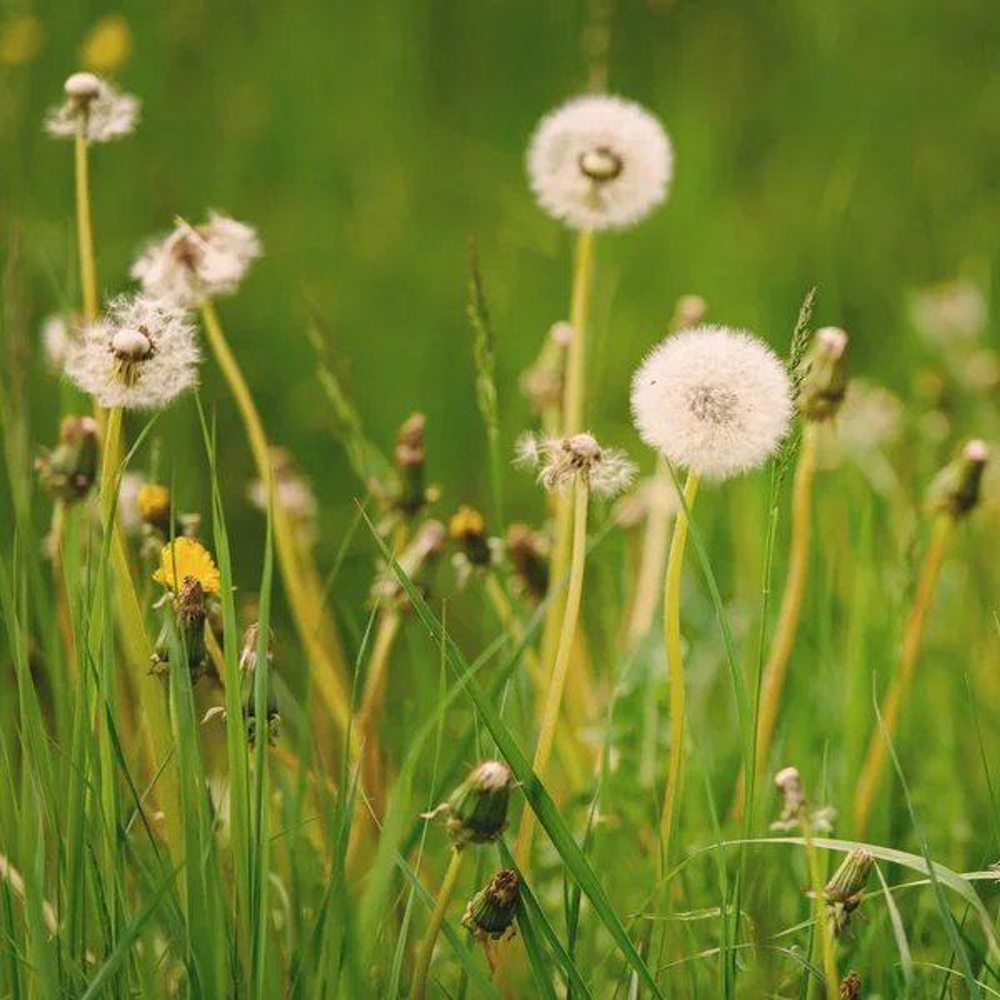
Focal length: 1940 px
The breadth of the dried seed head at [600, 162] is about 2 inches.
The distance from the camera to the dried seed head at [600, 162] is 24 inches.
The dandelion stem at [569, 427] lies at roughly 24 inches from the camera.
